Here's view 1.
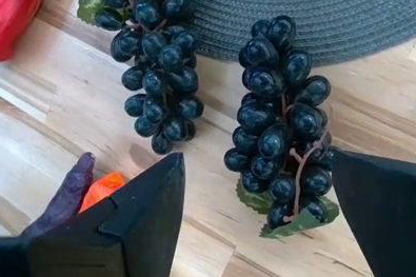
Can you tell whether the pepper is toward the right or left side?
left
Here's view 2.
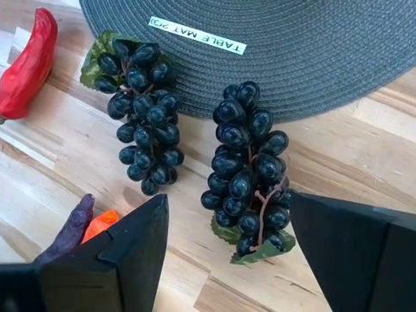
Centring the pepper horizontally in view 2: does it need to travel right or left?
right
